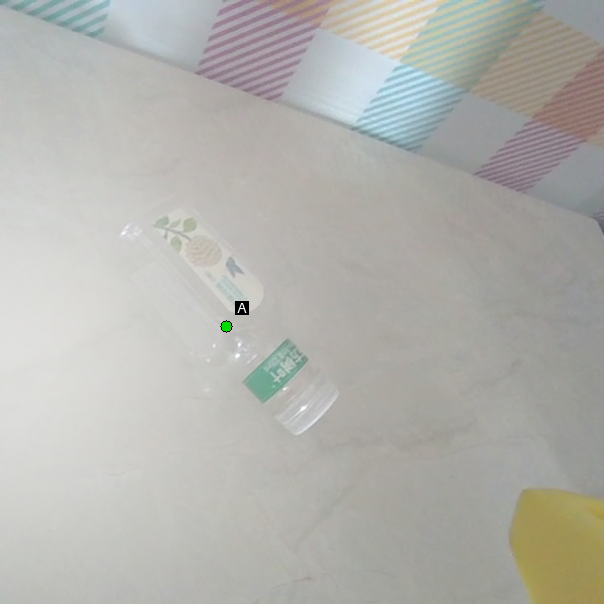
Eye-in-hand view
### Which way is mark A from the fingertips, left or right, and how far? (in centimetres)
1.1 centimetres to the left

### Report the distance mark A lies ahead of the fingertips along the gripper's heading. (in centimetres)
approx. 19.4 centimetres

